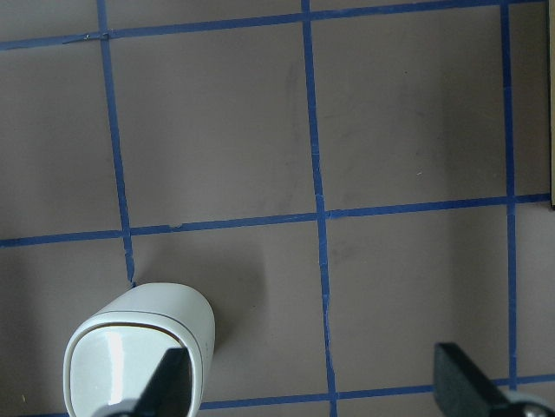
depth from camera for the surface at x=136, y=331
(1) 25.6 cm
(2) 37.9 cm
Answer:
2
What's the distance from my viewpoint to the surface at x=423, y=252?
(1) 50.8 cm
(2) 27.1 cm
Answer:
1
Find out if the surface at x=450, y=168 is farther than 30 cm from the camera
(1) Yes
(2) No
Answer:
1
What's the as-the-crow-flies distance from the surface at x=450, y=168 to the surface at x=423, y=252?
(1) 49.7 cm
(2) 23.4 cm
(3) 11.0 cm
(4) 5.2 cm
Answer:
3
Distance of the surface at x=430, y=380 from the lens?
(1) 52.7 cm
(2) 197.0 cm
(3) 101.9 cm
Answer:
1
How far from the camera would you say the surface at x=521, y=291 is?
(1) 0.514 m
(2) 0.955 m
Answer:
1
